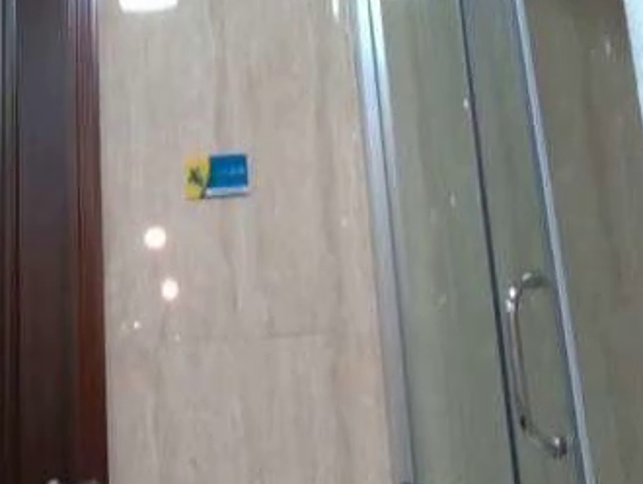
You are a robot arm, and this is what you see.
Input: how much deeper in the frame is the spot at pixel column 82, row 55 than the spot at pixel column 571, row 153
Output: 0.357 meters.
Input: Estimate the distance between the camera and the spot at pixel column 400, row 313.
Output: 1.158 meters.
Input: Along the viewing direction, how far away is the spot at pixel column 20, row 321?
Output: 1.125 meters.
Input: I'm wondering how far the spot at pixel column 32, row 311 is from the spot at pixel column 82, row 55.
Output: 0.377 meters.
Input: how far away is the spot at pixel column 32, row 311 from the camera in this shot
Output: 1.134 meters.
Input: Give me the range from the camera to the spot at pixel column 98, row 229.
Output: 1.084 meters.
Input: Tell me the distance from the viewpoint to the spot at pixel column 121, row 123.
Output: 1.154 meters.
